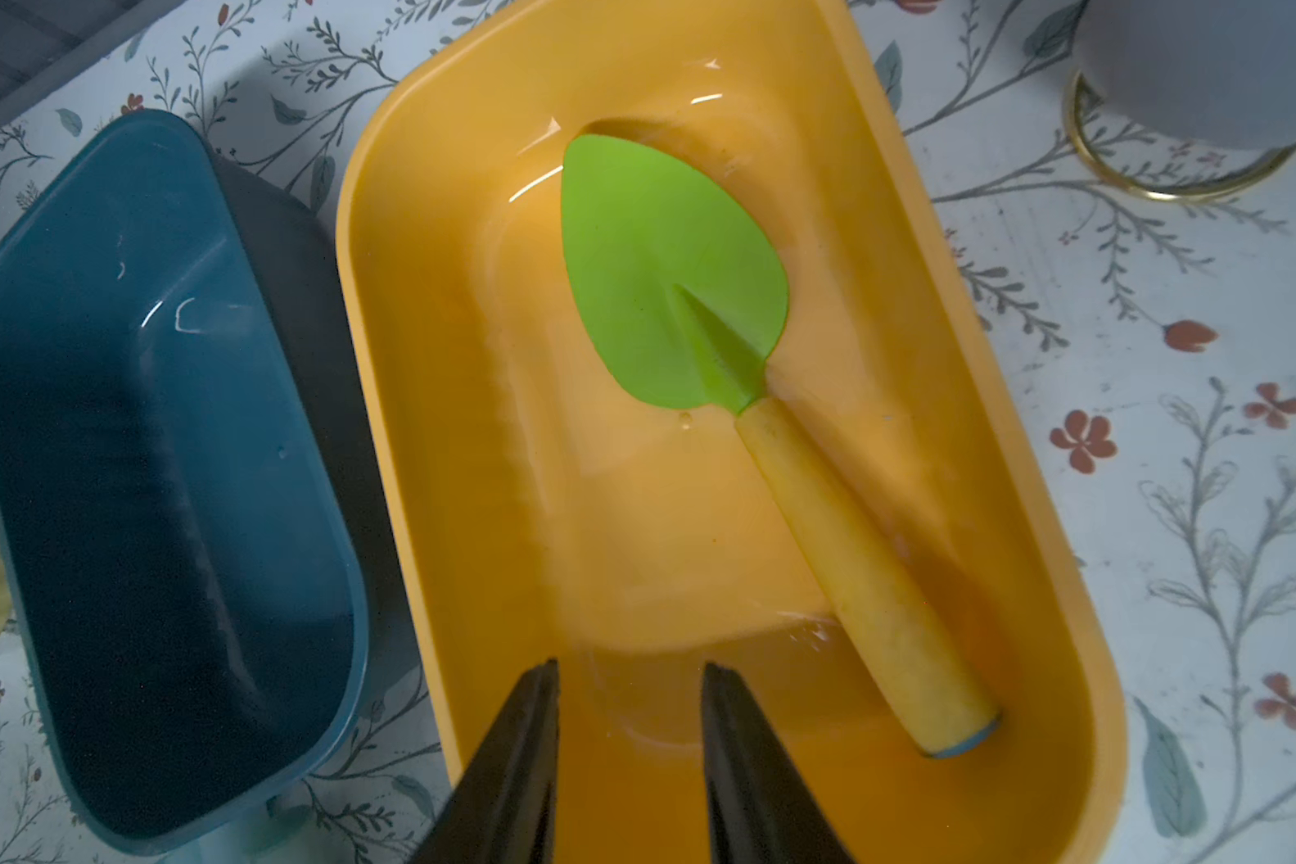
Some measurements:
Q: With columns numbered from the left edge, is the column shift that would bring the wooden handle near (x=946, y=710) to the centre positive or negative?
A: Negative.
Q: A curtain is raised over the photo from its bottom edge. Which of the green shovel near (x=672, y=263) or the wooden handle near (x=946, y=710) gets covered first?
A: The wooden handle.
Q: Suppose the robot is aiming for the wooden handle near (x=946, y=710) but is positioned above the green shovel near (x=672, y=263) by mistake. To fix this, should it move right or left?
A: Right.
